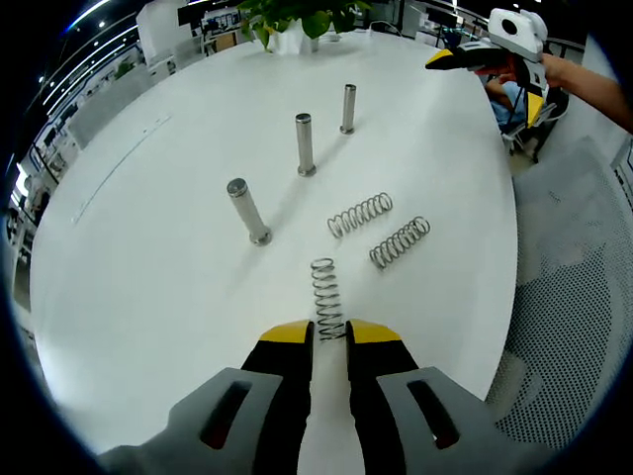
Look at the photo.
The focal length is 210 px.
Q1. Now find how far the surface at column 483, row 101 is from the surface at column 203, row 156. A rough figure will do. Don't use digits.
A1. Six hundred forty-eight millimetres.

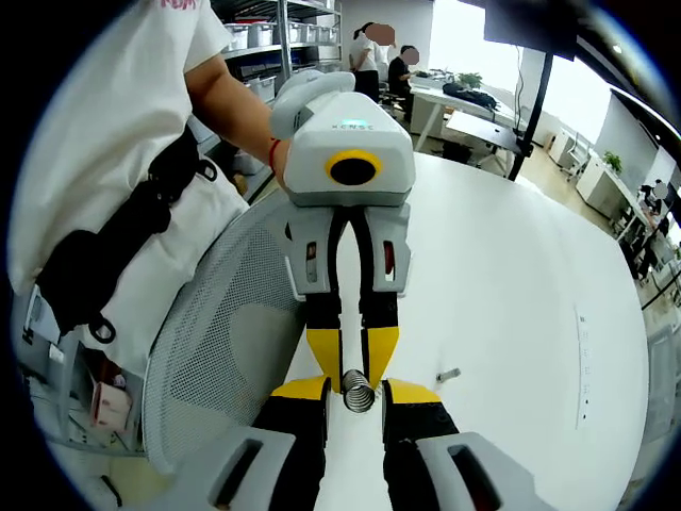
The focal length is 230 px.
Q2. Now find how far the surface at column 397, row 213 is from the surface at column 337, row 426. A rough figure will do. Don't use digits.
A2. Two hundred seventy-four millimetres.

